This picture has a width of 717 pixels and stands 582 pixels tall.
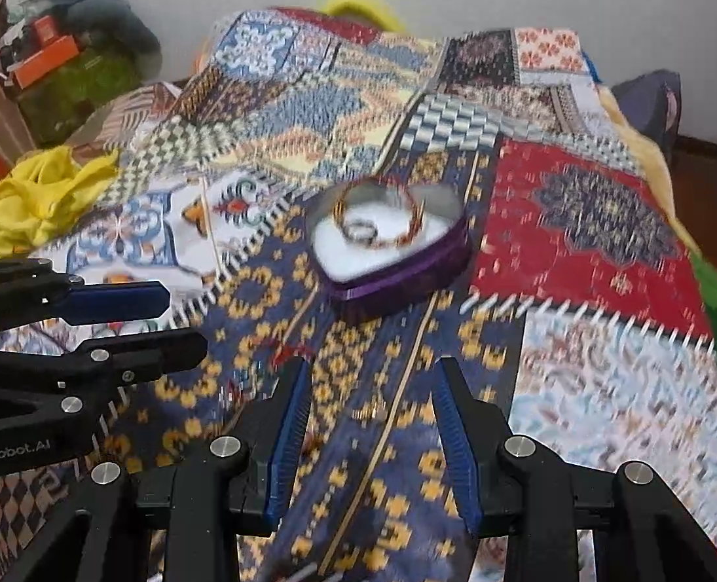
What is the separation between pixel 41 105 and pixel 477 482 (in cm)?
193.3

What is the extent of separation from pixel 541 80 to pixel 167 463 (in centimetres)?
70.1

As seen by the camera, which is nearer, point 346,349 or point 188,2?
point 346,349

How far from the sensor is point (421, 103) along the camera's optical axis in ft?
1.261

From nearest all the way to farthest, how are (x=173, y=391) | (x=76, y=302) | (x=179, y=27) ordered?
(x=76, y=302)
(x=173, y=391)
(x=179, y=27)

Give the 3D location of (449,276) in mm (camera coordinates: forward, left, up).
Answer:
(227, -52, 8)

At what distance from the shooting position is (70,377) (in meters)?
0.107

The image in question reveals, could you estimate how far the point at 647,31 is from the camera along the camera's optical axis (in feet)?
3.124

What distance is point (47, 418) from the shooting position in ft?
0.278

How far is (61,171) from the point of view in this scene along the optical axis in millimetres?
596

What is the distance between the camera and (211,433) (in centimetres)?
18.2

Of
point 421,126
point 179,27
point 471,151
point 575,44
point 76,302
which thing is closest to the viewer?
point 76,302

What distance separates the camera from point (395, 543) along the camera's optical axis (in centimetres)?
13.4

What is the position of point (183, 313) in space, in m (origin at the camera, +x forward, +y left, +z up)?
(0.227, 0.105, -0.015)

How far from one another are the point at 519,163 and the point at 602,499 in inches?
11.24

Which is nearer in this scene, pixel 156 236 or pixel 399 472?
pixel 399 472

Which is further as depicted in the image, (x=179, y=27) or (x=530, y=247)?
(x=179, y=27)

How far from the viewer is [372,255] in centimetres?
22.5

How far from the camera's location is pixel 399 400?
0.185 meters

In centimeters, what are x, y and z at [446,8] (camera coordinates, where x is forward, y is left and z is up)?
(113.8, -30.6, 98.0)

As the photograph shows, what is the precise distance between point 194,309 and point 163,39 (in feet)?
5.799

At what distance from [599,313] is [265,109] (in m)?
0.410

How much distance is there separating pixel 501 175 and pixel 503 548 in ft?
0.843
